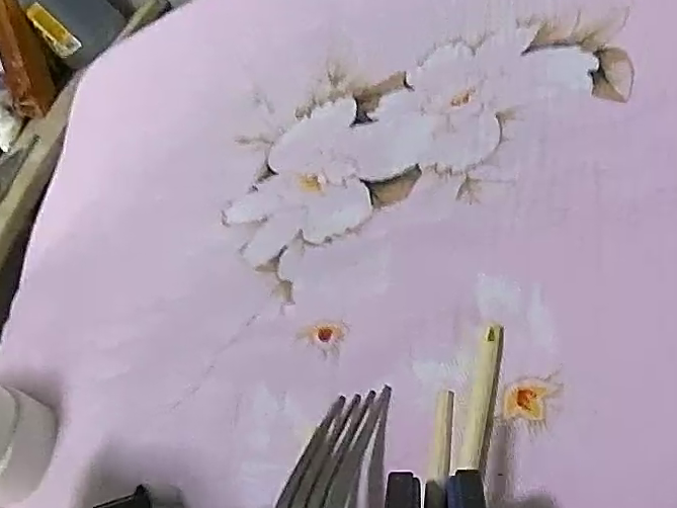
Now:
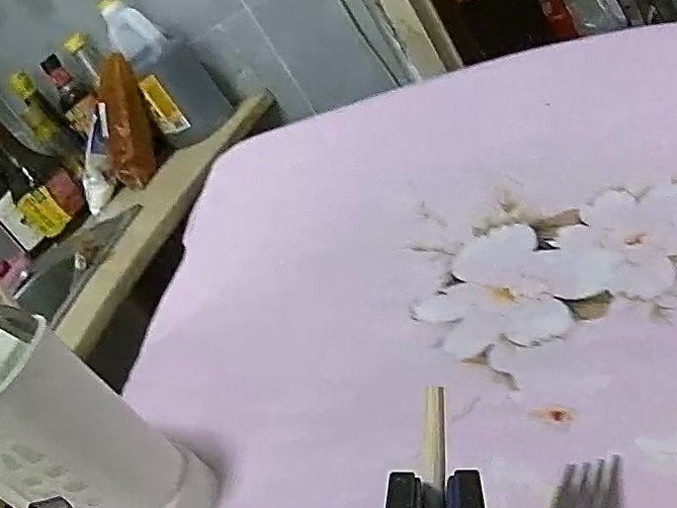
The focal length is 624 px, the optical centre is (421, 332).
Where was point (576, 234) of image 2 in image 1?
[398, 101]
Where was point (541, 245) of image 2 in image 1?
[359, 119]
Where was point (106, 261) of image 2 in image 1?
[4, 199]
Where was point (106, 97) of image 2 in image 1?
out of view
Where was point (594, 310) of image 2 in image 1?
[398, 191]
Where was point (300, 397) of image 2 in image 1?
[120, 326]
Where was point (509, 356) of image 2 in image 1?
[298, 259]
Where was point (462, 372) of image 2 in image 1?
[253, 283]
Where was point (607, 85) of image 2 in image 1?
out of view
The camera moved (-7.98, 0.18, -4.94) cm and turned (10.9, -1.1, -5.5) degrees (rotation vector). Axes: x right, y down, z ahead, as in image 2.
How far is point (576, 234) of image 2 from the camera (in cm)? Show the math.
Same point in image 1: (398, 101)
Lens distortion: too large to triangulate
Estimated depth ≈ 32.0 cm
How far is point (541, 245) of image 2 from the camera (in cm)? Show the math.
Same point in image 1: (359, 119)
Lens distortion: too large to triangulate
Estimated depth ≈ 32.7 cm
